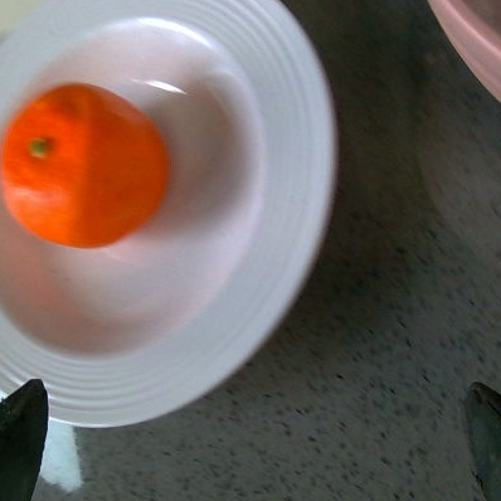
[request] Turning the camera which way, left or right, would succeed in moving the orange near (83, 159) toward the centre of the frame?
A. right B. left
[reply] B.
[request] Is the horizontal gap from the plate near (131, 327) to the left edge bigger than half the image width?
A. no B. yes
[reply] A.
